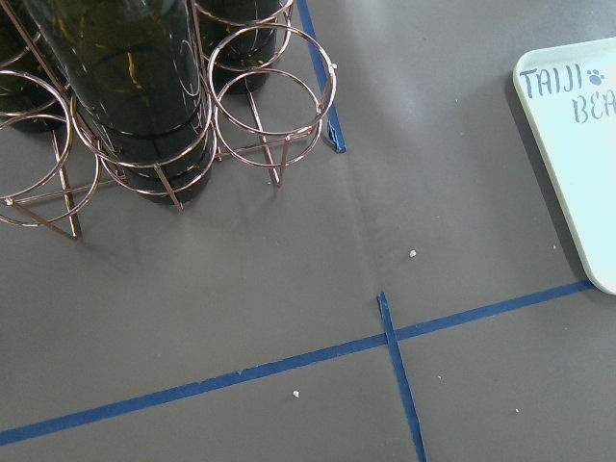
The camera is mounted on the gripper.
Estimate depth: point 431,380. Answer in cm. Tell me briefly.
From where the picture was taken, point 431,380 is about 39.2 cm away.
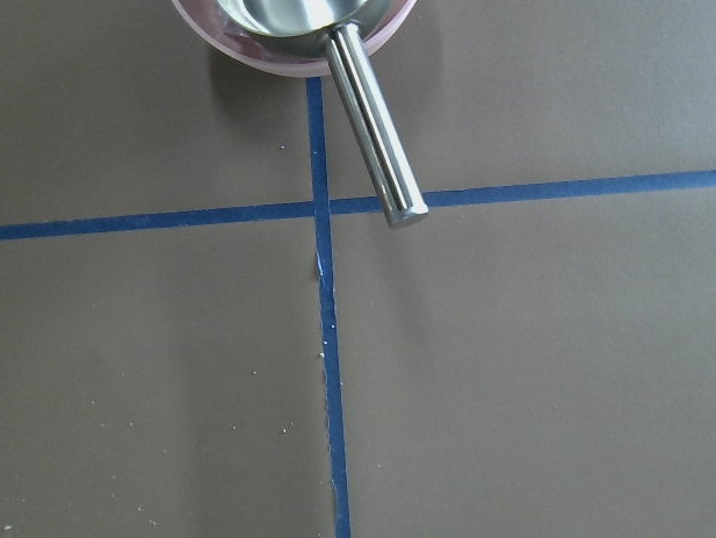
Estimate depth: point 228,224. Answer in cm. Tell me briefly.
From where the picture was taken, point 228,224 is about 35.1 cm away.
